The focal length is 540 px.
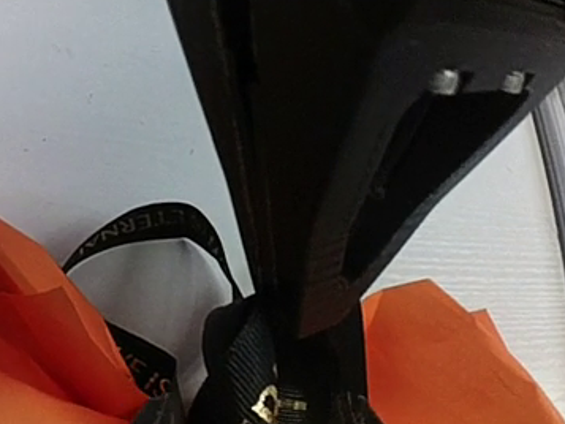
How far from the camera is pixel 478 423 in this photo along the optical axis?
190 mm

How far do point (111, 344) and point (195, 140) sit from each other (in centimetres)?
16.0

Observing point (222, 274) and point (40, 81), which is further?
point (40, 81)

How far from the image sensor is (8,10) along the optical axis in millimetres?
351

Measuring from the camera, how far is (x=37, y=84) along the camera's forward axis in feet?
1.042

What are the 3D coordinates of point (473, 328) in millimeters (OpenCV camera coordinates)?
(79, 49, 212)

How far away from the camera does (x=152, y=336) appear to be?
250 mm

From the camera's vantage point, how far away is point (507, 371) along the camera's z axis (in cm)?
19.8

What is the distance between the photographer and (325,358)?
0.115m

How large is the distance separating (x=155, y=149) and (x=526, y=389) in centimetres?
22.8

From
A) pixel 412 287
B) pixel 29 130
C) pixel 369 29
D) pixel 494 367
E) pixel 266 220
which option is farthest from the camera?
pixel 29 130

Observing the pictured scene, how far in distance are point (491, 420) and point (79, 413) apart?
0.486 feet

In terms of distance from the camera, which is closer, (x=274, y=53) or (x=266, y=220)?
(x=274, y=53)

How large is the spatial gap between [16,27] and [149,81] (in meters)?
0.121

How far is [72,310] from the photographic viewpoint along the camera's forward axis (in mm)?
152

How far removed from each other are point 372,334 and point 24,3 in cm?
33.9

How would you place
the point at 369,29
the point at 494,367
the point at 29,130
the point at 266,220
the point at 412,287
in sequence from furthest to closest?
the point at 29,130 → the point at 412,287 → the point at 494,367 → the point at 266,220 → the point at 369,29

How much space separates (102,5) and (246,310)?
12.96 inches

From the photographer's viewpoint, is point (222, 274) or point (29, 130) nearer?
point (222, 274)

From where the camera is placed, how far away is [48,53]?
1.089ft

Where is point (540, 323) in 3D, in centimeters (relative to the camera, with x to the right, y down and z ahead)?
(14.0, 6.4, 26.8)

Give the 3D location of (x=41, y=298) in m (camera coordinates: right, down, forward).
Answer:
(-0.072, 0.028, 0.152)

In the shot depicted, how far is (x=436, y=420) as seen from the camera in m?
0.196
